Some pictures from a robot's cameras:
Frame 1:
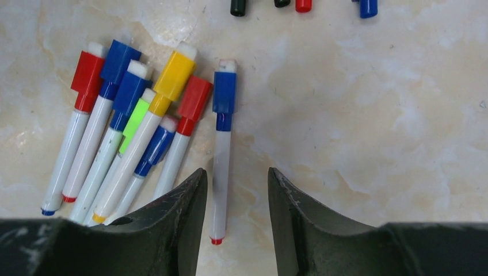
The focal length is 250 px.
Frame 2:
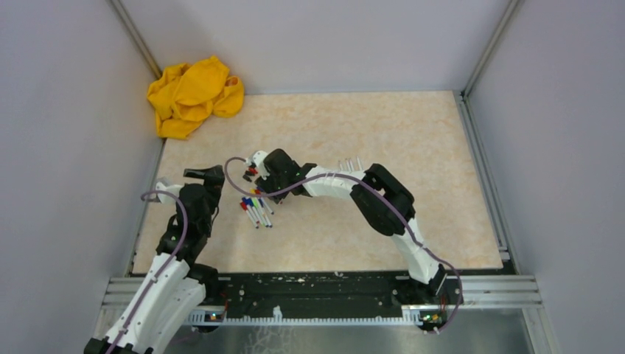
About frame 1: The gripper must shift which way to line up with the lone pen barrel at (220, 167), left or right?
left
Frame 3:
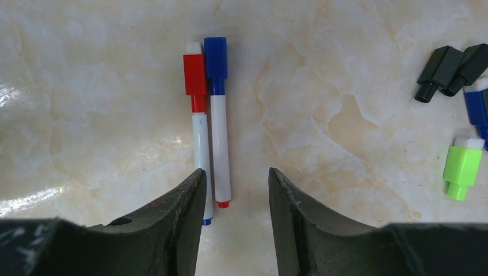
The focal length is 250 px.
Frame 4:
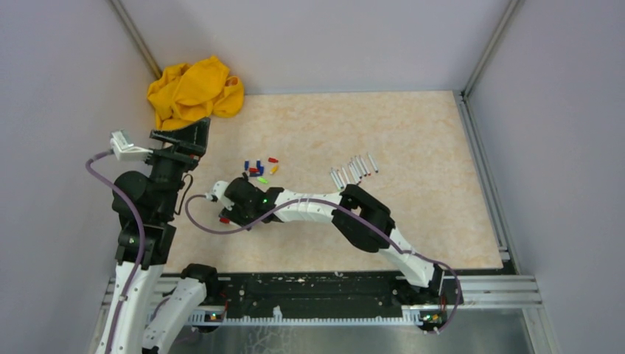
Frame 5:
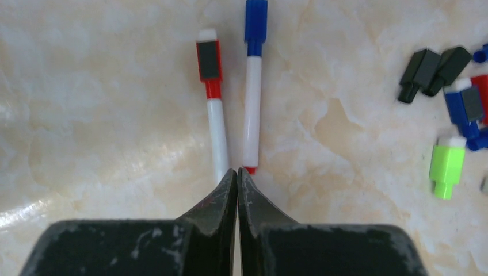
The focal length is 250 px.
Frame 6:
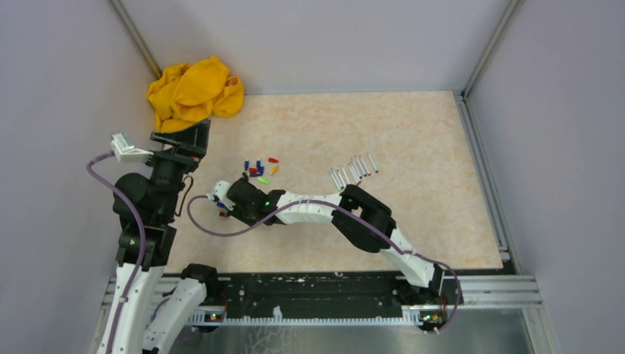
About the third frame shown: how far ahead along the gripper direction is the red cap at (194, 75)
40mm
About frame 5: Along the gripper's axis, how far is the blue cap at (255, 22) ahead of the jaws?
65mm
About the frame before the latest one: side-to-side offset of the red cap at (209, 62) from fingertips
left 16mm
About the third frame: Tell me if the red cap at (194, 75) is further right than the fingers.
no
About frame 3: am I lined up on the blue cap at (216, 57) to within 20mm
no
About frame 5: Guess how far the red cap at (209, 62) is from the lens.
142mm
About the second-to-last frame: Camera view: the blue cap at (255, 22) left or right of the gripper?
right
